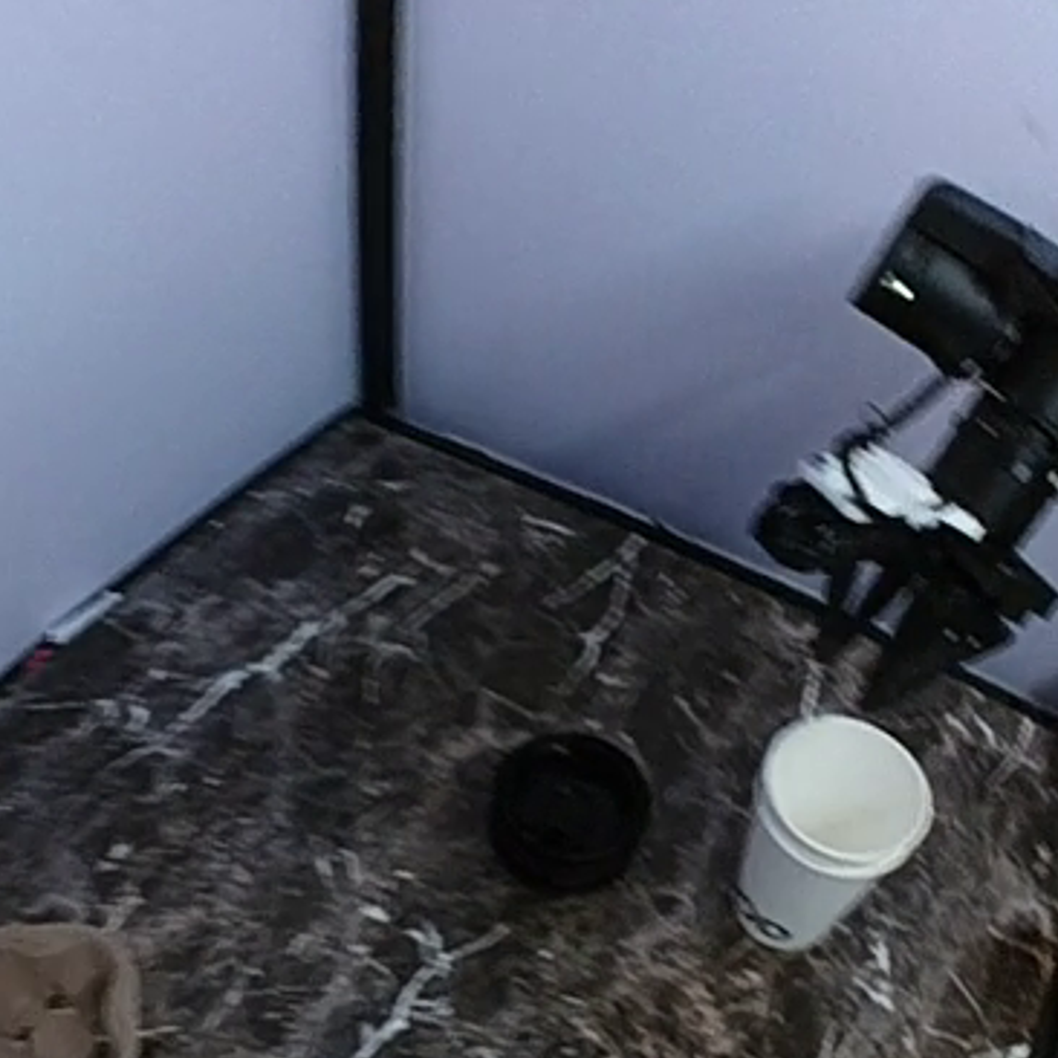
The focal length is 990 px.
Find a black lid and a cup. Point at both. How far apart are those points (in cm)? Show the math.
Black lid: at (573, 799), depth ≈ 57.7 cm
Cup: at (842, 810), depth ≈ 47.6 cm
Offset in the image plane ≈ 13.0 cm
Depth offset = 57.7 − 47.6 = 10.1 cm
Total distance = √(offset in the image plane² + depth offset²) = √(13.0² + 10.1²) = 16.5 cm
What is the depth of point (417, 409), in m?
0.955
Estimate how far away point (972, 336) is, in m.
0.364
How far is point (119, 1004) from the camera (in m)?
0.461
